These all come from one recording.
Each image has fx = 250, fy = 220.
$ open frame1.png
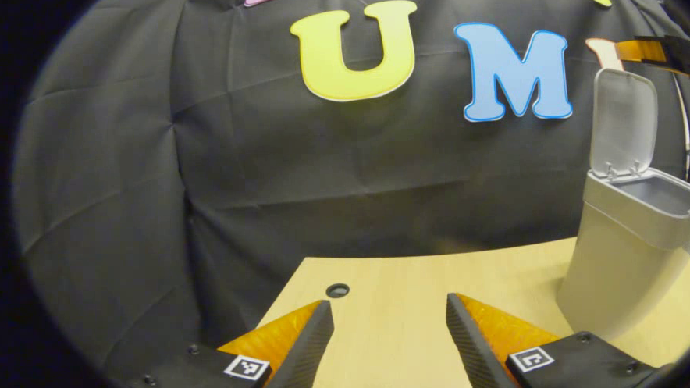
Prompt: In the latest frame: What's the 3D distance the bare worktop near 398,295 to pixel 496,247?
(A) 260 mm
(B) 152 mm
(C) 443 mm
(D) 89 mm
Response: C

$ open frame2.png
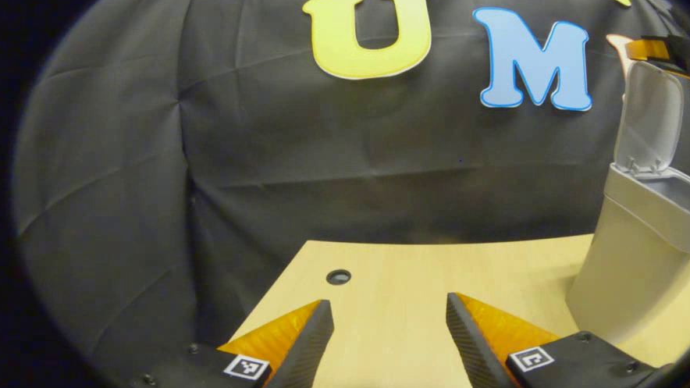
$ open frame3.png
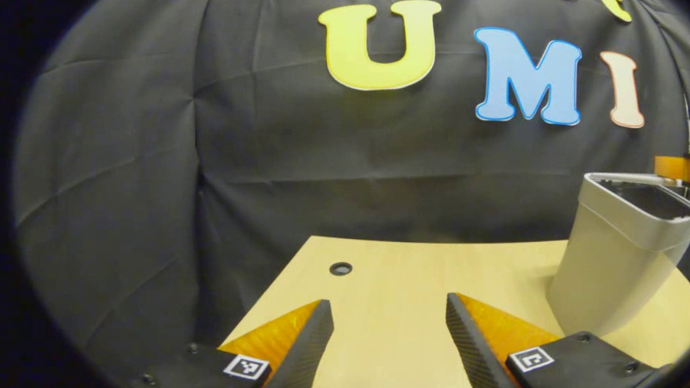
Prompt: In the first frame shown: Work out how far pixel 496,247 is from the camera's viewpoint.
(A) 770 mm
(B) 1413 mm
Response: A

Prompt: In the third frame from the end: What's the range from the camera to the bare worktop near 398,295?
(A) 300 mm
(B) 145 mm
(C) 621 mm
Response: C

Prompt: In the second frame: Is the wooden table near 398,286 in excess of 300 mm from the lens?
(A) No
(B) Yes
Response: B

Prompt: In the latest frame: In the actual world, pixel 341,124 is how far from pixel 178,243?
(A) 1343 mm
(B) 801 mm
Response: B

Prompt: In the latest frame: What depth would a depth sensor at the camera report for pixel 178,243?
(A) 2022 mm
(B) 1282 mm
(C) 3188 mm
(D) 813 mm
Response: D

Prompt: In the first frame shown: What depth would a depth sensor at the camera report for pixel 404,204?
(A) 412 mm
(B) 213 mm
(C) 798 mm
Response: C

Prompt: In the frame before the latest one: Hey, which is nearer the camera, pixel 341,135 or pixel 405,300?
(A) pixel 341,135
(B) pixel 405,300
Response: B

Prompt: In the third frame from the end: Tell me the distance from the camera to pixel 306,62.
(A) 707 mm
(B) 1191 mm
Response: A

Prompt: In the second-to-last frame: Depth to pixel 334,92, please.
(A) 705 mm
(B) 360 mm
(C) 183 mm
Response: A

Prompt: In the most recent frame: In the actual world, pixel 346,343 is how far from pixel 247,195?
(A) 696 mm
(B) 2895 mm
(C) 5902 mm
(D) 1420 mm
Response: A

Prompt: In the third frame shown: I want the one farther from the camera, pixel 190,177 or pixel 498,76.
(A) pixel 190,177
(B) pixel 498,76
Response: A

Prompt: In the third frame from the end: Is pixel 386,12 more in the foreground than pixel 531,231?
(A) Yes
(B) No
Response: A

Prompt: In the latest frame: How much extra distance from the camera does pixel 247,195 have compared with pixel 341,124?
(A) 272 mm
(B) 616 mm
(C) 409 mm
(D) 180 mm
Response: D

